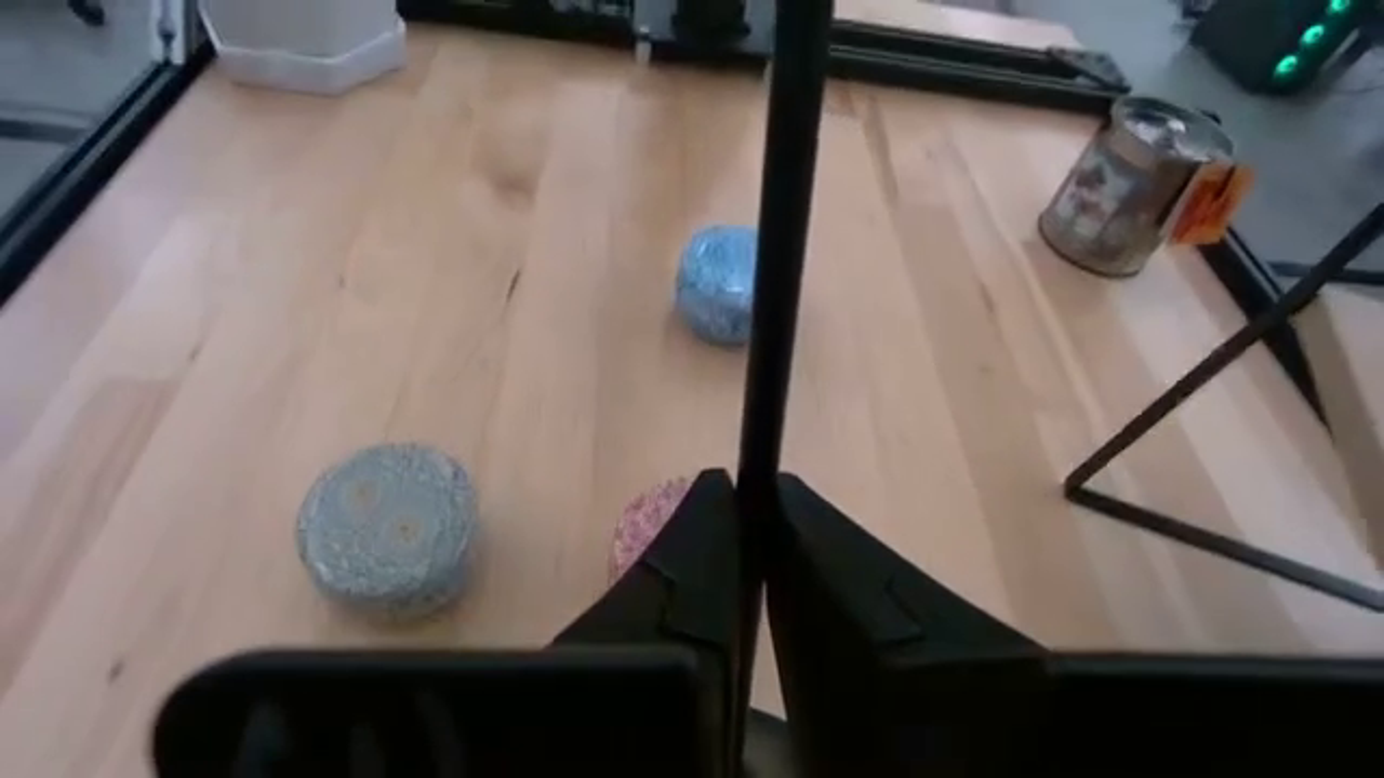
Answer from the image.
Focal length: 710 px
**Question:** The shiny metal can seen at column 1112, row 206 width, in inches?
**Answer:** ~2.5 inches

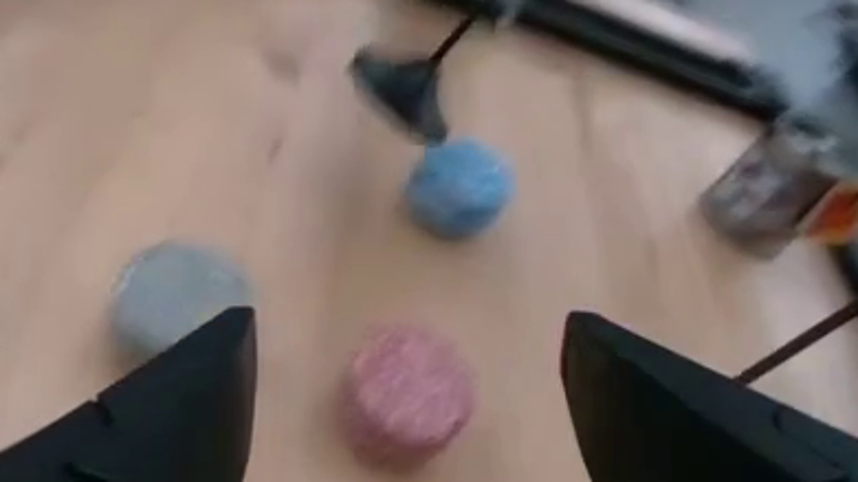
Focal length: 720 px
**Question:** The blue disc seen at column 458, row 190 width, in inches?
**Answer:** ~2.3 inches

